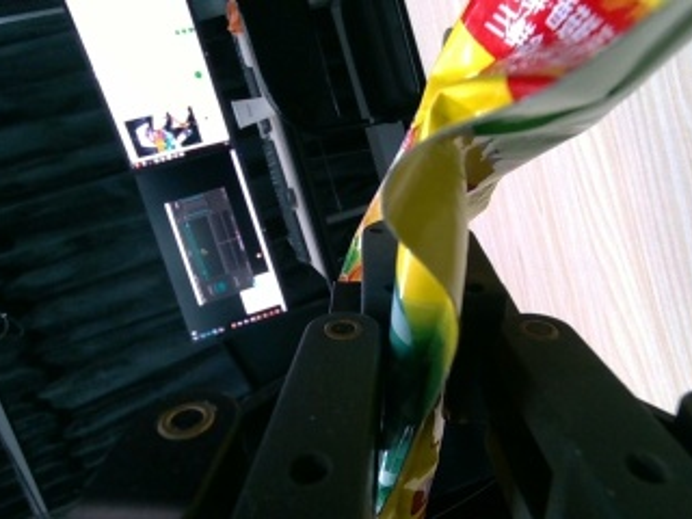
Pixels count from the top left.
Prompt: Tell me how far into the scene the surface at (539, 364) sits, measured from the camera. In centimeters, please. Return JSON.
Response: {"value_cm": 6.5}

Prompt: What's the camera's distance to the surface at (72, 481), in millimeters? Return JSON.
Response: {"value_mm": 2174}

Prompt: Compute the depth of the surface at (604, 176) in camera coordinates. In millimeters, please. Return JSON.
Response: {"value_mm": 315}

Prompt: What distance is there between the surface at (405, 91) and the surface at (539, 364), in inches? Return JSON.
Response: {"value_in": 49.5}

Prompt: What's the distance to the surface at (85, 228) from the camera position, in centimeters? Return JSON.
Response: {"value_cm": 205.7}

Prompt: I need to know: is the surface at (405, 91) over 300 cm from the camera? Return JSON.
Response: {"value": false}

